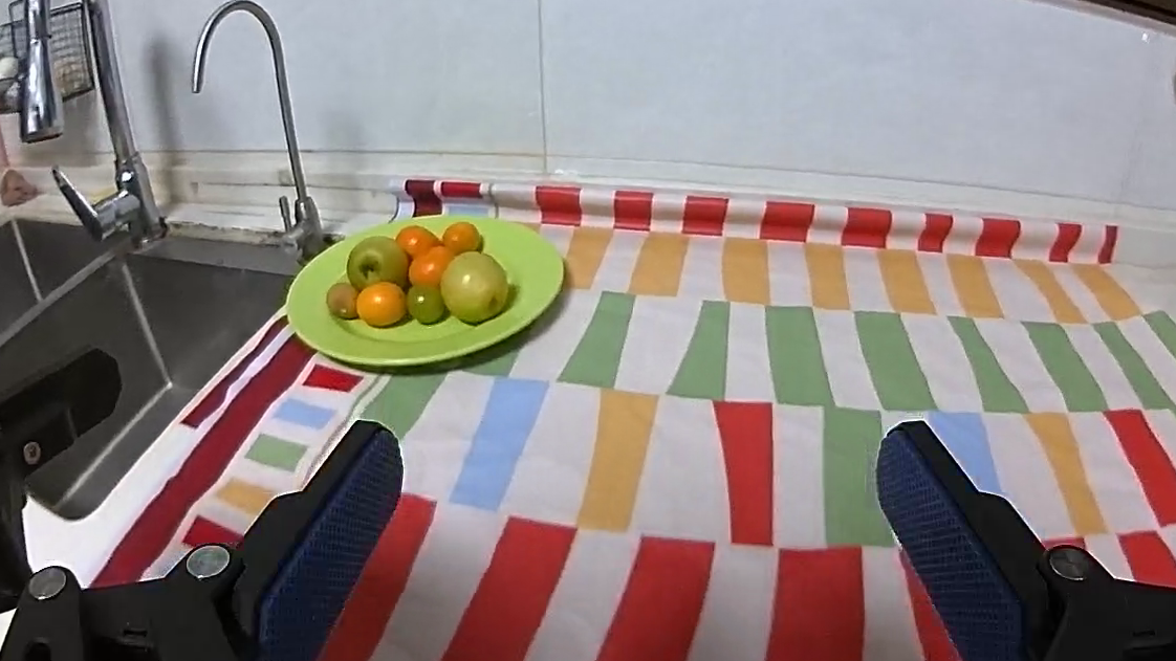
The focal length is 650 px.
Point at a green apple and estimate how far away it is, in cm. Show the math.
Position in the image: (475, 283)
Edge pixels: (459, 256), (490, 318)
Apparent span = √((490 - 459)² + (318 - 256)²) = 69 px
Real span ≈ 4.9 cm
Depth = focal length × real span / apparent span = 650 × 4.9 / 69 = 46.2 cm
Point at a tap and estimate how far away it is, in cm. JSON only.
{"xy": [132, 207], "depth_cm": 57.2}
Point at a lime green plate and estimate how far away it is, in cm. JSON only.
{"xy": [534, 264], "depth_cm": 51.1}
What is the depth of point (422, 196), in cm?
61.4
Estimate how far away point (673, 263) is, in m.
0.543
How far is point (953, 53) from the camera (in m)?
0.505
